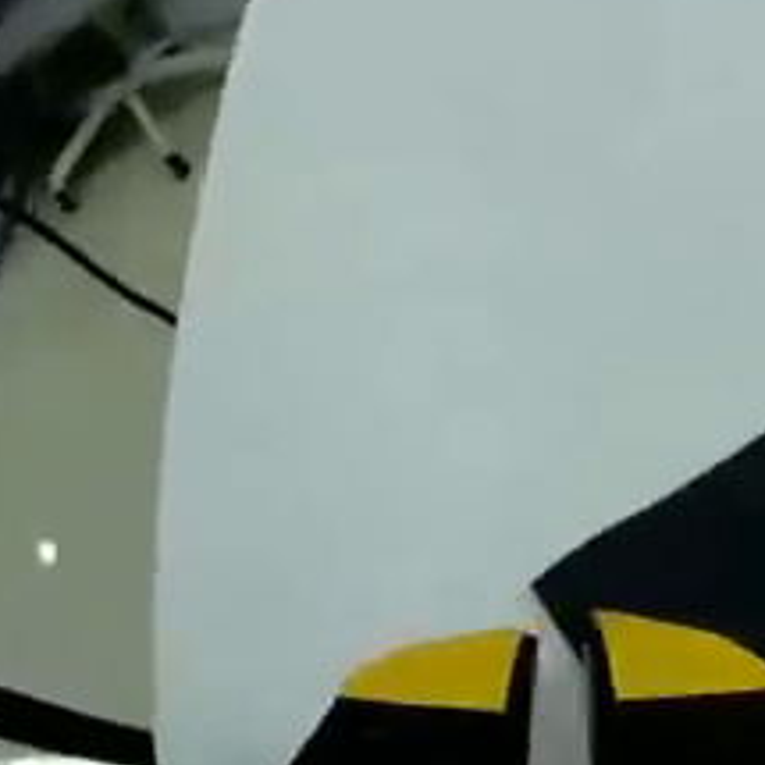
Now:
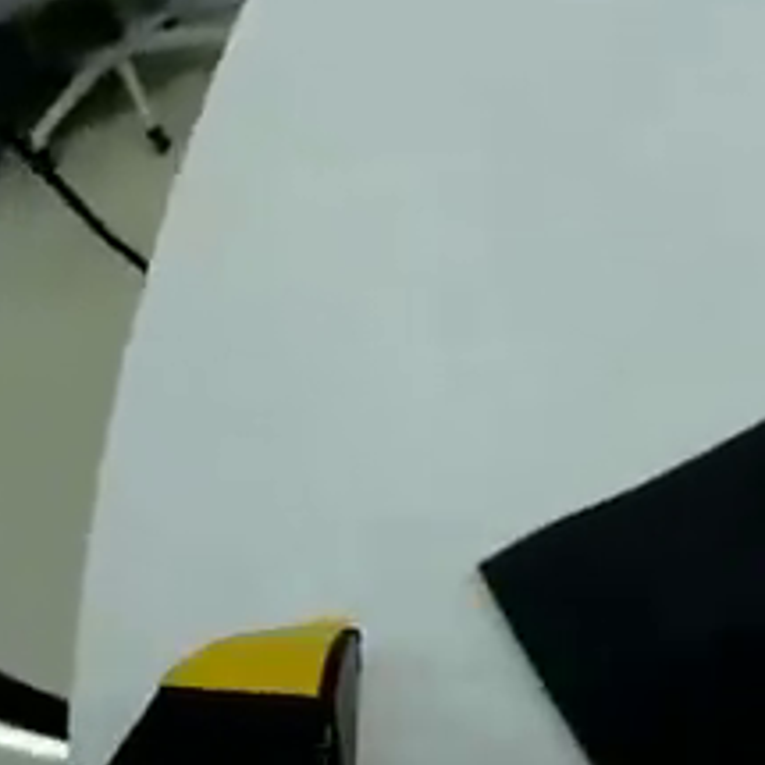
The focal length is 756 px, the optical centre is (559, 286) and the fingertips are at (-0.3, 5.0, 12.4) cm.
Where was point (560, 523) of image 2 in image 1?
[609, 532]
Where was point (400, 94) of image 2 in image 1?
[404, 111]
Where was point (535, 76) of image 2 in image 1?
[535, 76]
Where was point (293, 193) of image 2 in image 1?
[311, 228]
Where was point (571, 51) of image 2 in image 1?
[567, 46]
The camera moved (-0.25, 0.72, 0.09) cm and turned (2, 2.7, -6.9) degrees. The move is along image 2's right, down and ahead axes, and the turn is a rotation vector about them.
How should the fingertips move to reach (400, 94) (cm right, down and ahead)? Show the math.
In image 1: (404, 111)
Lens distortion: small
Corrected for the turn = (404, 111) rotated by (-2, -2.7, 6.9) degrees = (389, 117)
Shift in y = 117 - 94 = 23 px
Pixels from centre = 117 - 286 = -169 px
Depth = (focal length × move down - pixels from centre × move ahead) / shift = (756 × 0.72 - (-169) × 0.09) / 23 = (544.32 - (-15.21)) / 23 = 559.53 / 23 = 24.3 cm
Right of the camera ≈ -5.3 cm
Down from the camera ≈ -6.4 cm
From the fingertips = (right, down, depth) - fingertips = (-5.3, -6.4, 24.3) - (-0.3, 5.0, 12.4) = (-5.0, -11.4, 11.9) cm
Between the fingers? no
